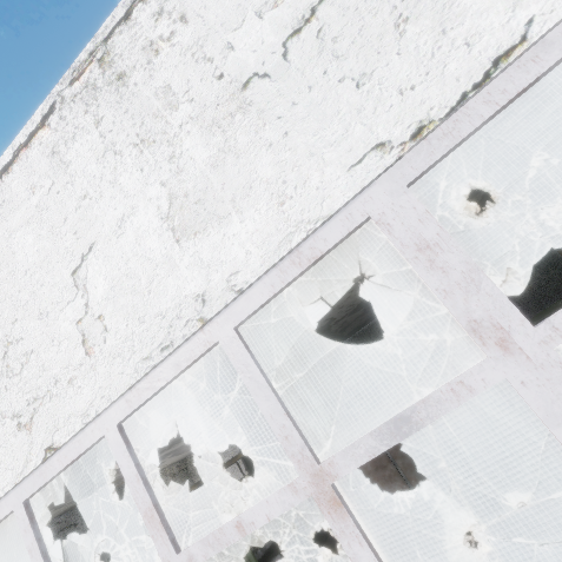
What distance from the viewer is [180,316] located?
9.00 feet

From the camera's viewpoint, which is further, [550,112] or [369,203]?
[550,112]

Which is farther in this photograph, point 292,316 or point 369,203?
point 292,316

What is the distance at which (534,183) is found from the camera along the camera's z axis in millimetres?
14503

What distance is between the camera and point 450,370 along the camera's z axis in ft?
59.8

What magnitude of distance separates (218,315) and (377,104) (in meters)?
1.69

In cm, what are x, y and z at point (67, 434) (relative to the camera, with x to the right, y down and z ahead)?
(-177, 127, 300)

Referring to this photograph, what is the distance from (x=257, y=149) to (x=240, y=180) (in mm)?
242

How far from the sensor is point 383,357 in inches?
315

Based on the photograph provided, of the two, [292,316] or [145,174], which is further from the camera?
[292,316]

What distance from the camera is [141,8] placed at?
3.34 m

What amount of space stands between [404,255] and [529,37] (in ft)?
4.25

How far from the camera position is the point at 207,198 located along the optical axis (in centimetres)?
280

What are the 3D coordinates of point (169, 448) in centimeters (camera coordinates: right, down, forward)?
(-523, 786, 1695)

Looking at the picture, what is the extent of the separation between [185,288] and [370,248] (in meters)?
7.51

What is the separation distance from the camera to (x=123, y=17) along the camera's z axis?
135 inches

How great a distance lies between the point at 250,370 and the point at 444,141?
1.83 m

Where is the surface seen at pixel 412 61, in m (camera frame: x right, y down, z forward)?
(0.78, -1.29, 2.37)

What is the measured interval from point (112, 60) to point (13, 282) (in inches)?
85.7

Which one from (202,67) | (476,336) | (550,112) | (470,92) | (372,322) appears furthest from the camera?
(372,322)

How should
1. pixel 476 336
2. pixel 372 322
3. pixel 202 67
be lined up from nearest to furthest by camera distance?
pixel 476 336 < pixel 202 67 < pixel 372 322

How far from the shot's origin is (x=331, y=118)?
2522 millimetres

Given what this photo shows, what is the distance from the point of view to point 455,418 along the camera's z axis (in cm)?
768
